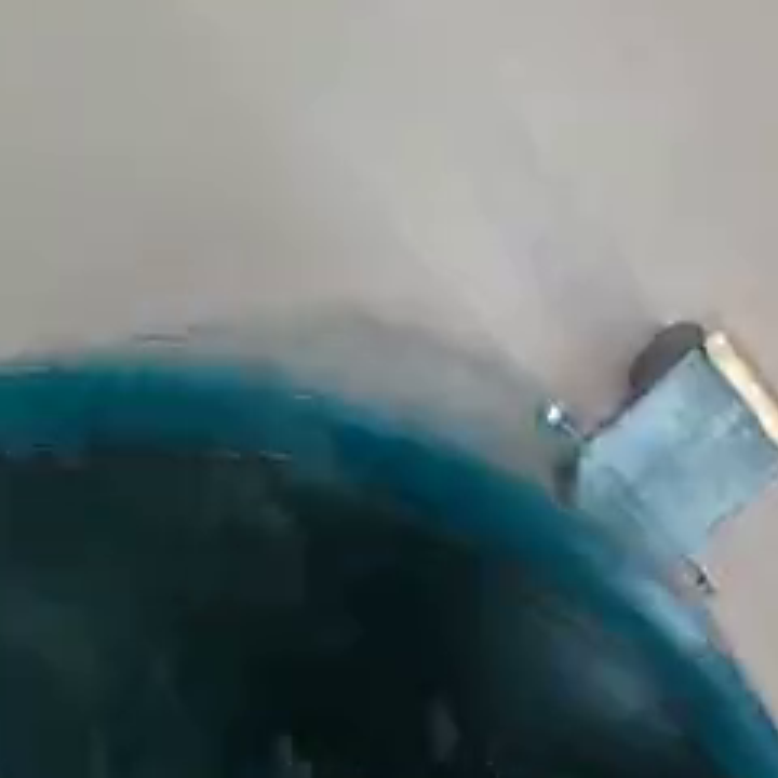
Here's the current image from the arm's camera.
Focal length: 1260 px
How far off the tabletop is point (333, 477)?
26.4 cm.

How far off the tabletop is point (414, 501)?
26.4 cm.

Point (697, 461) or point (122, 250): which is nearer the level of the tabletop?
Point (122, 250).

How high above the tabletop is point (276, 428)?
26.3 cm.

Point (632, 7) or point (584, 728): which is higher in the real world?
Point (584, 728).

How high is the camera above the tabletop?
42.1 cm.

